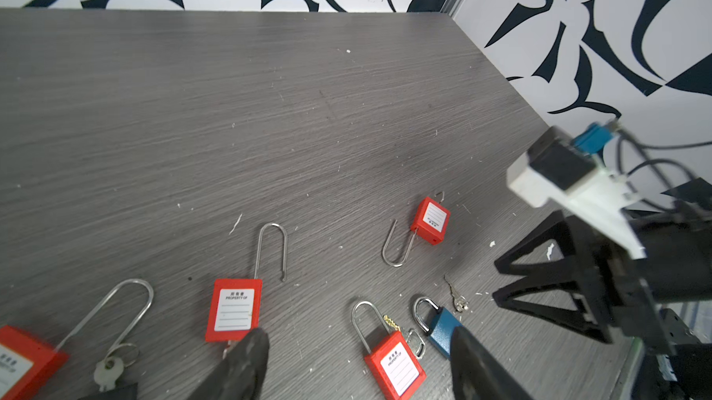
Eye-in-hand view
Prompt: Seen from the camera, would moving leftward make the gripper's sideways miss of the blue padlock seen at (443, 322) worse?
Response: Yes

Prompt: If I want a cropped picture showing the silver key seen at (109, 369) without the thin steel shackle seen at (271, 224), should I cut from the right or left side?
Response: Right

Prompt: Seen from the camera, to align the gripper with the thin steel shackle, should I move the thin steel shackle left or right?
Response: Right

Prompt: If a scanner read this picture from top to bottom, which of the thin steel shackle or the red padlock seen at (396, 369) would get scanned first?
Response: The thin steel shackle

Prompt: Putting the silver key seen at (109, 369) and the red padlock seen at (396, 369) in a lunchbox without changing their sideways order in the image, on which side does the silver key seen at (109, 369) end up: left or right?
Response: Left

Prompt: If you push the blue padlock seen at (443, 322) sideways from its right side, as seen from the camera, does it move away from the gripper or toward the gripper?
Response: Toward the gripper

